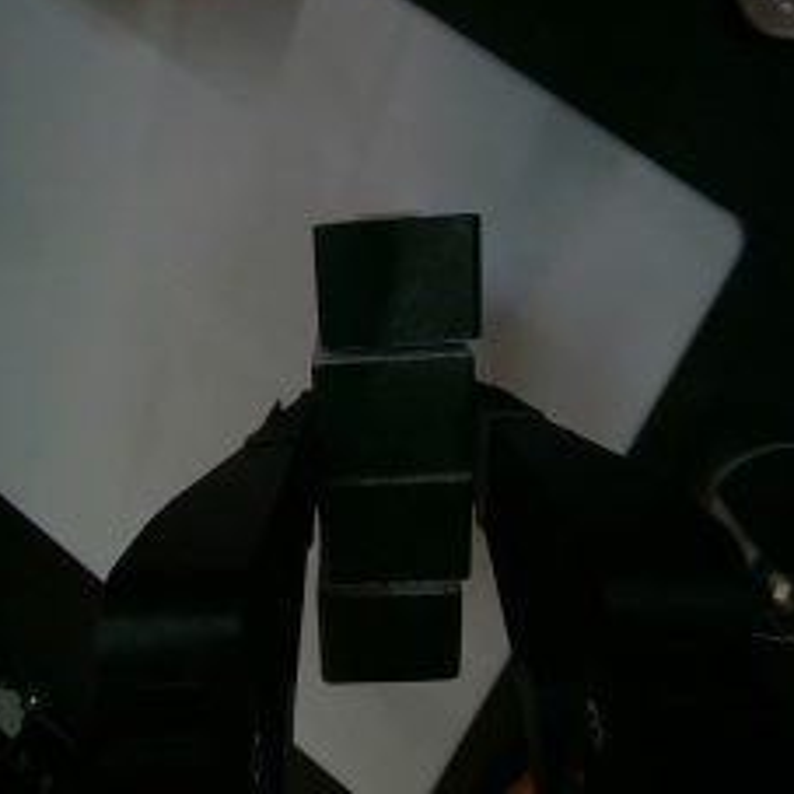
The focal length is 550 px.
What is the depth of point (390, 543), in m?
0.127
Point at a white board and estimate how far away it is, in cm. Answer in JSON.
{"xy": [162, 253], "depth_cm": 26.9}
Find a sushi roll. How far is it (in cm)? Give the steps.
Location: (400, 281)
Edges: (316, 288), (477, 280)
Apparent size = √((477 − 316)² + (288 − 280)²) = 161 px
Physical size ≈ 3.5 cm
Distance = focal length × physical size / apparent size = 550 × 3.5 / 161 = 12.0 cm
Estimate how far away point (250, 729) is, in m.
0.074
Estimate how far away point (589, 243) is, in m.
0.213
